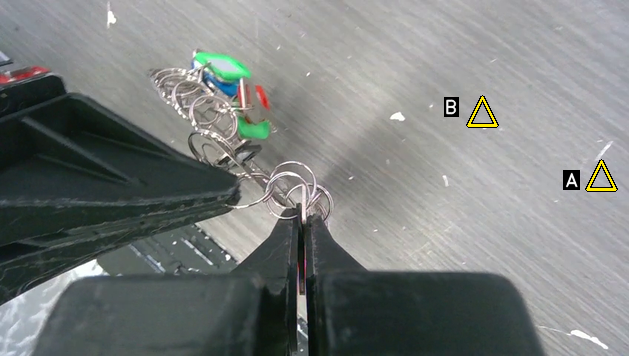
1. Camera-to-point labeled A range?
About 9.4 inches.
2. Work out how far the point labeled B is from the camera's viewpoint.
About 9.8 inches.
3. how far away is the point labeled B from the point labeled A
About 3.9 inches.
